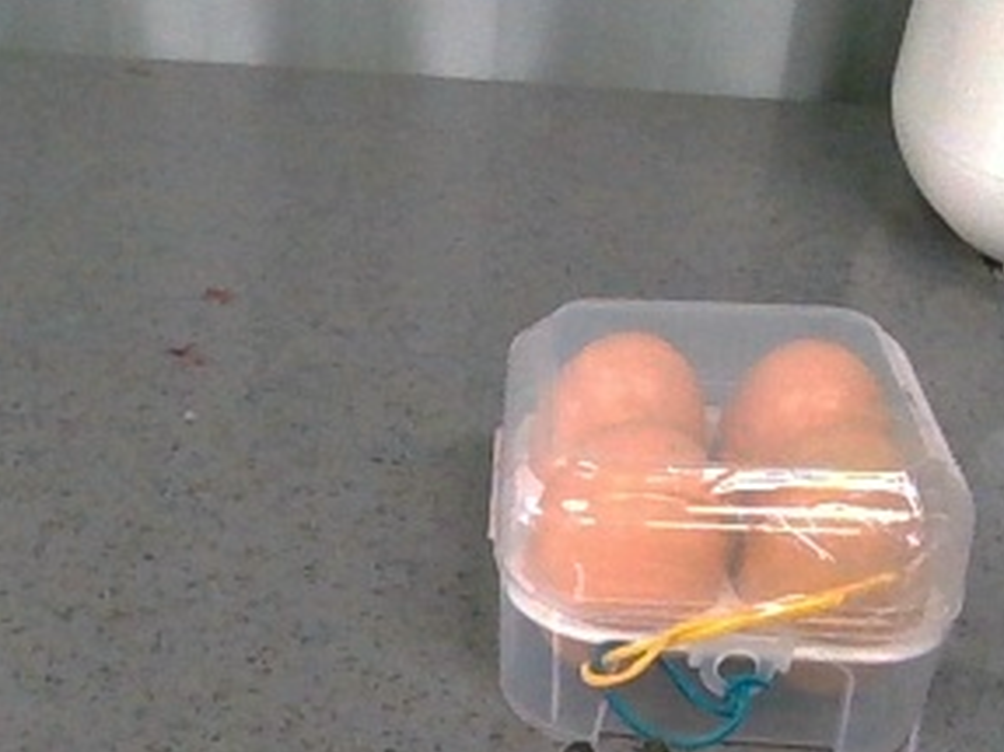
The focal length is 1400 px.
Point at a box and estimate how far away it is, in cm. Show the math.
Position in the image: (732, 498)
Edges: (490, 508), (968, 544)
Span in the image = sqrt((968 - 490)**2 + (544 - 508)**2) = 479 px
True span ~ 9.9 cm
Depth = focal length * true span / span in the image = 1400 * 9.9 / 479 = 28.9 cm
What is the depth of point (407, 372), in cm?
44.3
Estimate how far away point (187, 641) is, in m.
0.323
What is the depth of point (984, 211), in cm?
51.0
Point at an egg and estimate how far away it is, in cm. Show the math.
Position in the image: (809, 389)
Edges: (721, 421), (874, 370)
Span in the image = sqrt((874 - 721)**2 + (421 - 370)**2) = 161 px
True span ~ 3.7 cm
Depth = focal length * true span / span in the image = 1400 * 3.7 / 161 = 32.2 cm
